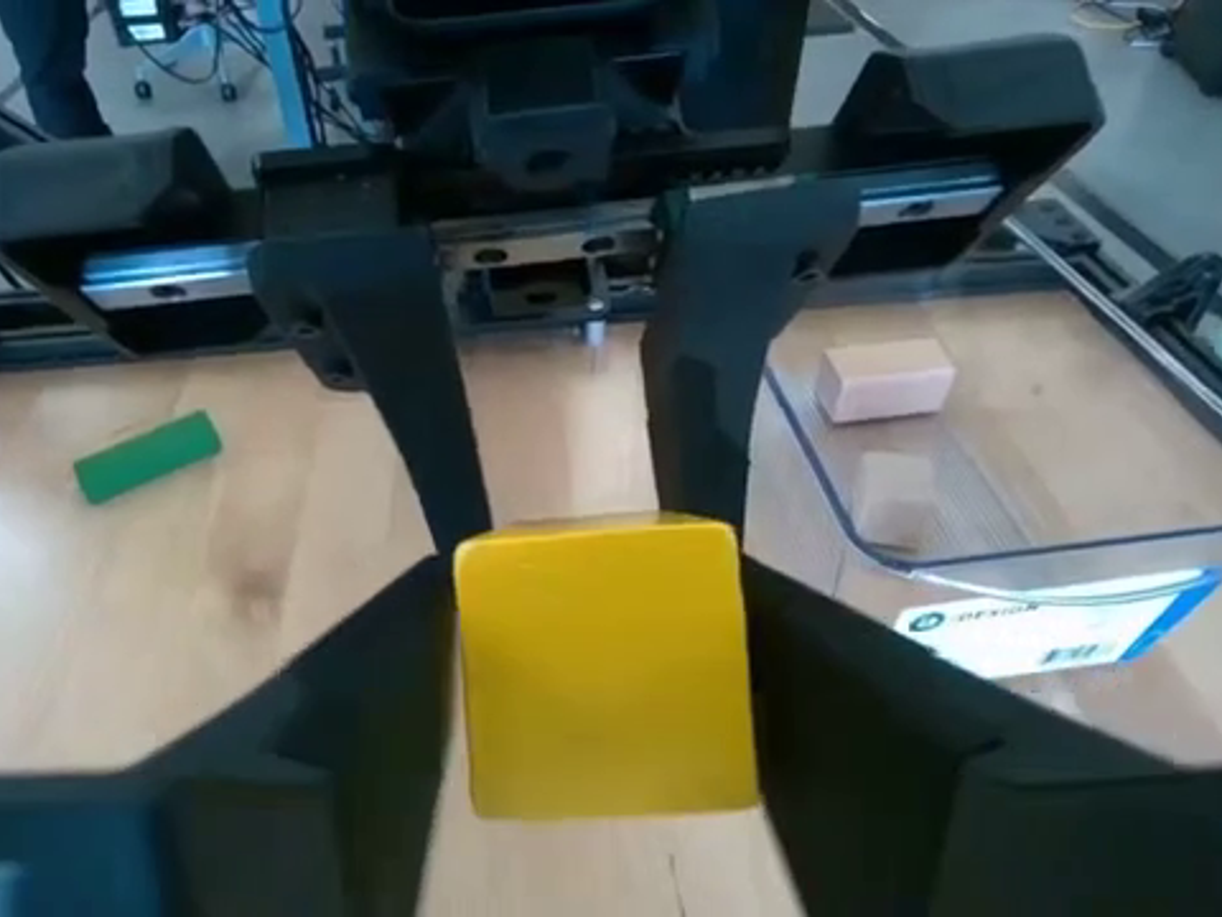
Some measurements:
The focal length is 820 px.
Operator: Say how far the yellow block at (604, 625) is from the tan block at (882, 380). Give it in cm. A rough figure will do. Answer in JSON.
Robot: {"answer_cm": 39}
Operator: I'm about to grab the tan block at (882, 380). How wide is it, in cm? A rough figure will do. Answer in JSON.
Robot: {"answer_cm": 4}
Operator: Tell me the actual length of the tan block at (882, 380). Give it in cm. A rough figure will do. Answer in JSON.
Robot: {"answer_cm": 7}
